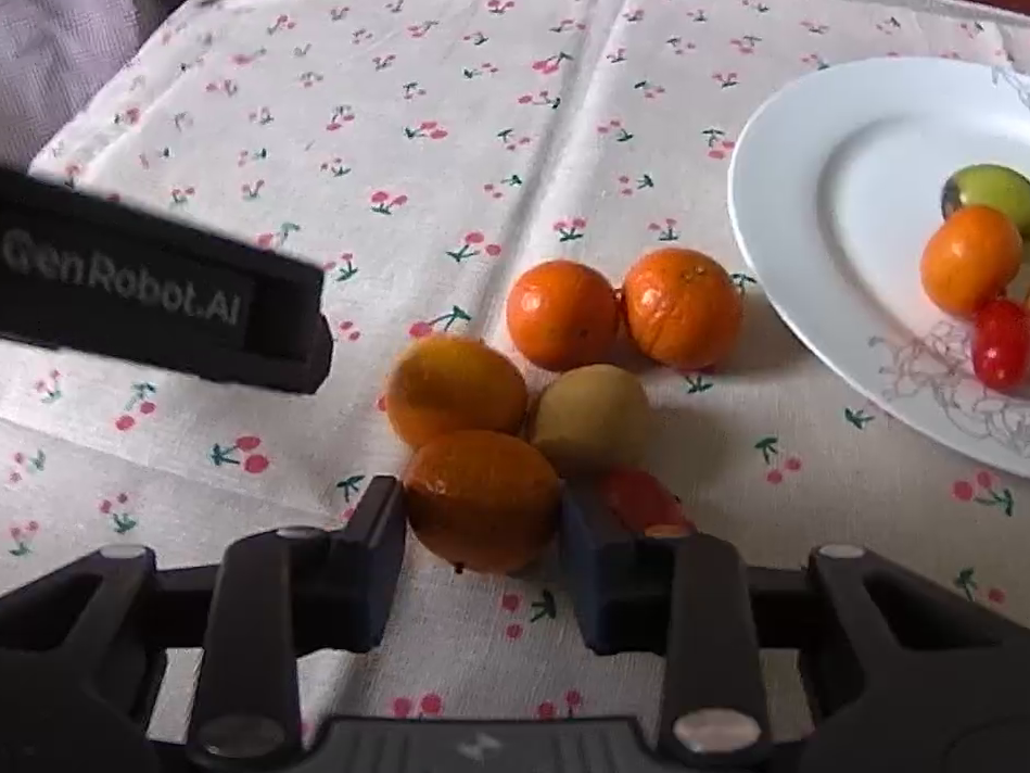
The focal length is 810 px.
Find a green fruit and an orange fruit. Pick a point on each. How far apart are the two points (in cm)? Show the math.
Green fruit: pixel (997, 186), depth ≈ 21.0 cm
Orange fruit: pixel (479, 495), depth ≈ 13.9 cm
Difference across the image ≈ 17.5 cm
Depth difference = 21.0 − 13.9 = 7.1 cm
Straight-line distance = √(difference across the image² + depth difference²) = √(17.5² + 7.1²) = 18.9 cm
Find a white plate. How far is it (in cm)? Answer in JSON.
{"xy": [841, 166], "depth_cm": 25.7}
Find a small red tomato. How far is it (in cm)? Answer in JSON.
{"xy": [1004, 328], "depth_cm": 17.9}
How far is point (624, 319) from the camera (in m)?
0.212
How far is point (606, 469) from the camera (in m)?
0.177
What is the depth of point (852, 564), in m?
0.081
